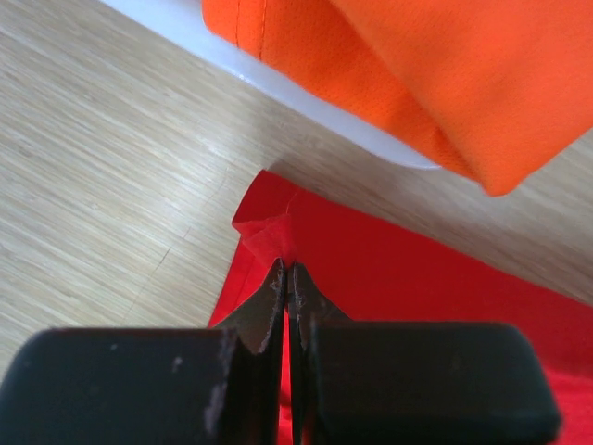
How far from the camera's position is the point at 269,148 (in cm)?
23.1

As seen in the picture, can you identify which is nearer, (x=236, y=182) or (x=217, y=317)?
(x=236, y=182)

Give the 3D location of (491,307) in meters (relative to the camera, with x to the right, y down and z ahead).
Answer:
(0.121, 0.052, 0.226)

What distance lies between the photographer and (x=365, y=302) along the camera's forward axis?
23.7cm

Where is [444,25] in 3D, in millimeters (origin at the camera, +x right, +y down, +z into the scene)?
(32, -44, 79)

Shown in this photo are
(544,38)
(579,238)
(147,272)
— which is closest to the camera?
(544,38)

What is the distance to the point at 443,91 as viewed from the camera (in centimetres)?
8.5

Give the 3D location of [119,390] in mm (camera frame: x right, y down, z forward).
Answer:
(-15, 14, 30)

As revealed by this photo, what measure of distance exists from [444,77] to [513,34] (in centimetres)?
1.6

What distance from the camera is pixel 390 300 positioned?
236mm

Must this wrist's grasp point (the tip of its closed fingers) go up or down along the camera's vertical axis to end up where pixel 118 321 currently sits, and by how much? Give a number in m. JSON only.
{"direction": "down", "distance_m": 0.063}

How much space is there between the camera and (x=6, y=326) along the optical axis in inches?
12.78

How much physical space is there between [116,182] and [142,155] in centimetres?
3.0

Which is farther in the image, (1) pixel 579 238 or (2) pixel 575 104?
(1) pixel 579 238

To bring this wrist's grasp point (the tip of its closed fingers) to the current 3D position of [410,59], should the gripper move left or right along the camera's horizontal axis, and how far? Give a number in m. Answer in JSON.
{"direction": "right", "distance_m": 0.030}

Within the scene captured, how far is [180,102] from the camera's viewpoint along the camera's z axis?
9.03 inches

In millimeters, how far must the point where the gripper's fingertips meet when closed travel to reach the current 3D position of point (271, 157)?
104

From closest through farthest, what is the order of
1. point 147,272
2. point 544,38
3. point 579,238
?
point 544,38, point 579,238, point 147,272

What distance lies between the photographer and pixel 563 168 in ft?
0.682

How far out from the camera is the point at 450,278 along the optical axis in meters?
0.229

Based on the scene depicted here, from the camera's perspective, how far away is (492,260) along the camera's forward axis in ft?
0.768

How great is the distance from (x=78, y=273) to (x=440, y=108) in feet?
0.985

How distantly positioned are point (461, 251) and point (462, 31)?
0.181 meters

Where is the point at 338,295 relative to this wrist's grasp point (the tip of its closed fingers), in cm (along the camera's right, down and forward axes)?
(3.0, 2.8, 8.8)

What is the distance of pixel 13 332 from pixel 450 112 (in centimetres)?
39.9

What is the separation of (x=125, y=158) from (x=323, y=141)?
0.137 metres

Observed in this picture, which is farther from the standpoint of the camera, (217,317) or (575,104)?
(217,317)
